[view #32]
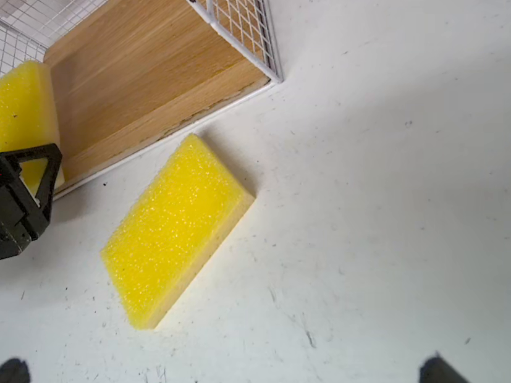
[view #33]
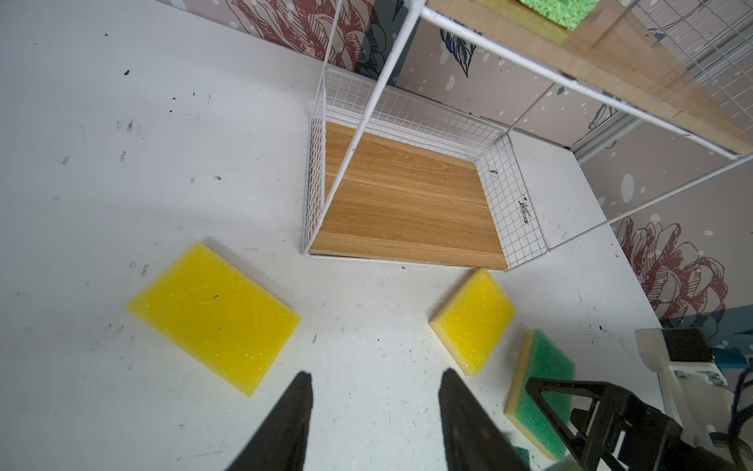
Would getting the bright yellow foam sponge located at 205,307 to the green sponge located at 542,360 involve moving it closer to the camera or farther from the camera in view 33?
farther

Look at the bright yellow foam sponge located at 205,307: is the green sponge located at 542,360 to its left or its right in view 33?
right

